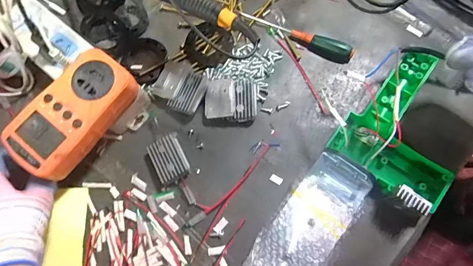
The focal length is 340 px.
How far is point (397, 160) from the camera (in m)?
0.341
